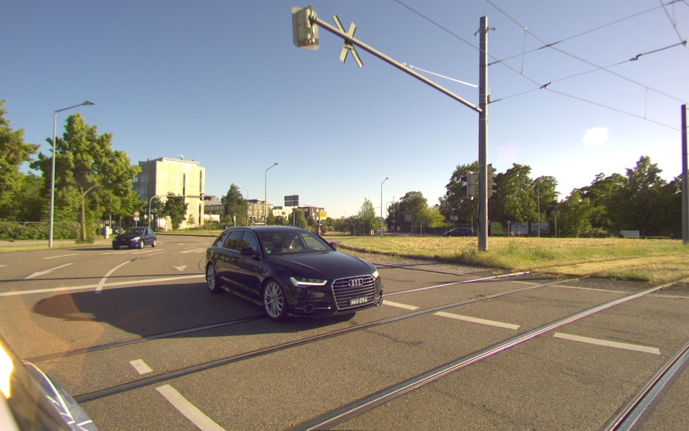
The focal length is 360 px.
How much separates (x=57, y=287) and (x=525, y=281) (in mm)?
12940

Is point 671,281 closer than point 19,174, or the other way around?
point 671,281

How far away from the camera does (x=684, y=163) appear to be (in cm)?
2152

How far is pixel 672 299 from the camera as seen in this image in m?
7.25

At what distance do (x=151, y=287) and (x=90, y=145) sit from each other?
27164 mm

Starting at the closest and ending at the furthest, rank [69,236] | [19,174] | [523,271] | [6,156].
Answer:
[523,271], [6,156], [19,174], [69,236]

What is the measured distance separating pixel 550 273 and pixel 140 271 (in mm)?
14322

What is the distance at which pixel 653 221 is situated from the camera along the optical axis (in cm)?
5737

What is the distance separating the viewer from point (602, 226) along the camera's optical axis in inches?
3122

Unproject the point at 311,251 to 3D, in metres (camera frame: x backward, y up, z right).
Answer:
(-7.37, -0.76, -0.57)

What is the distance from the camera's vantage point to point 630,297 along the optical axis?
7.53m

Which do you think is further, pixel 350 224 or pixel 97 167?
pixel 350 224

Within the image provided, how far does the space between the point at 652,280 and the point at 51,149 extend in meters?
38.7

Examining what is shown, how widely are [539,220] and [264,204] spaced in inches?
2452

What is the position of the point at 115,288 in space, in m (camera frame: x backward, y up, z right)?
(-9.61, -1.93, -5.99)

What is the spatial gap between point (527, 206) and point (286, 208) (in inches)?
2408

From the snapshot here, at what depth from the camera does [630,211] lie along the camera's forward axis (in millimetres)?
55648

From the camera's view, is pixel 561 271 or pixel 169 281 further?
pixel 561 271

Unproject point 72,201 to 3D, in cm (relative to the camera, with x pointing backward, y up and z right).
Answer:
(-2732, 97, -2034)

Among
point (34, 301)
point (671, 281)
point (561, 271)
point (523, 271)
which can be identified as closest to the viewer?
point (34, 301)

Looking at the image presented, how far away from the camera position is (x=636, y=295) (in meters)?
7.66

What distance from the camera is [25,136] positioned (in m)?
21.0

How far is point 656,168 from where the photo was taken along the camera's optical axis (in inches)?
2210
